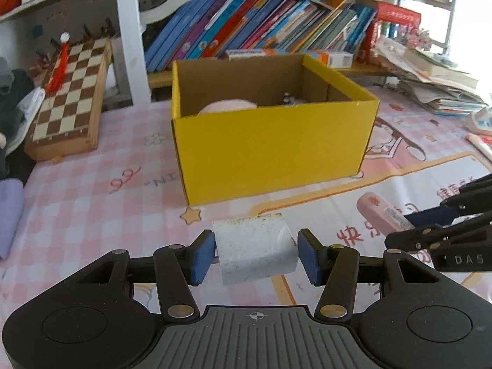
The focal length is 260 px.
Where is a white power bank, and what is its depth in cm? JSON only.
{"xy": [255, 247], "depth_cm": 14.6}
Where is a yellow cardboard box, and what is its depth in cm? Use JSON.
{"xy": [271, 143], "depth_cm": 27.6}
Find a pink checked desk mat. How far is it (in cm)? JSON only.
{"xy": [83, 196], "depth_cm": 30.4}
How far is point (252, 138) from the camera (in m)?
0.265
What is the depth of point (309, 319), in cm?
5.7
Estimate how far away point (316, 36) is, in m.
0.621
